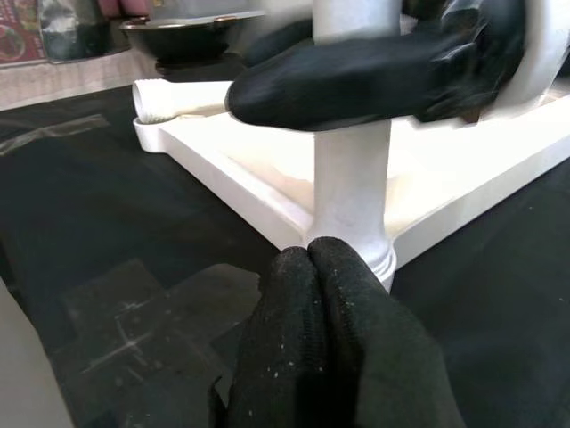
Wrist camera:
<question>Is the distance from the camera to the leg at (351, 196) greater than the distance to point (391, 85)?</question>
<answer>yes</answer>
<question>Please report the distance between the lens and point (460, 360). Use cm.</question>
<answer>17.1</answer>
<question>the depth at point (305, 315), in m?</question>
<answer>0.065</answer>
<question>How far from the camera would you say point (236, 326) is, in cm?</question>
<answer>19.1</answer>
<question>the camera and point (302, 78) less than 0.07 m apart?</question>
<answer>no</answer>
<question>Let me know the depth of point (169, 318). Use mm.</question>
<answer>196</answer>
